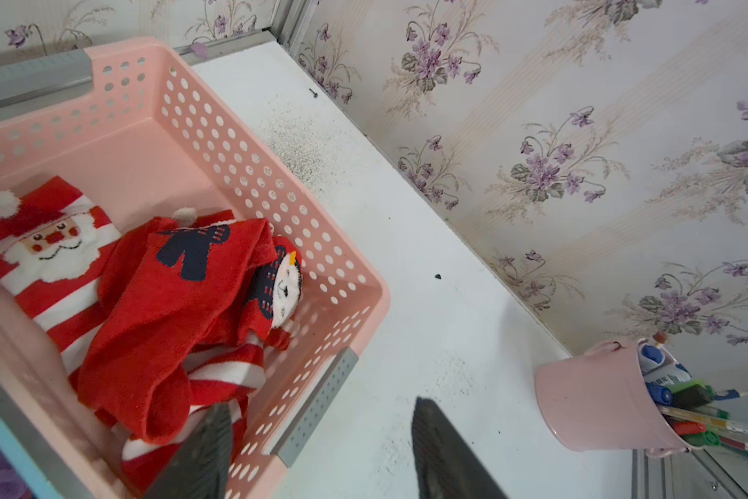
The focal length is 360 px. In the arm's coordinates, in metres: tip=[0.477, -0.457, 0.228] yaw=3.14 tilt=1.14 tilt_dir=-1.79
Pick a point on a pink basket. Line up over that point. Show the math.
Pink basket: pixel (242, 160)
Where the gripper would land: (201, 463)
Offset right in the picture ≈ -0.014 m (as if seen from straight overhead; perspective puts the point's pixel right of the landing spot)
Offset up in the picture ≈ 0.214 m
Picture right, in the arm's axes = (cos(yaw), sin(yaw)) = (cos(3.14), sin(3.14)) = (-1.000, 0.002)
Picture up, in the arm's axes = (-sin(yaw), cos(yaw)) = (-0.002, -1.000)
Move = offset right × picture right + offset up × picture up = -0.014 × (-1.000, 0.002) + 0.214 × (-0.002, -1.000) = (0.014, -0.214) m
Goal = tip + move = (0.477, -0.457) + (0.014, -0.214) = (0.491, -0.671) m
Distance to move = √(0.014² + (-0.214)²) = 0.214 m
Lined up to begin with (within 0.02 m)? 0.214 ≥ 0.02, so no
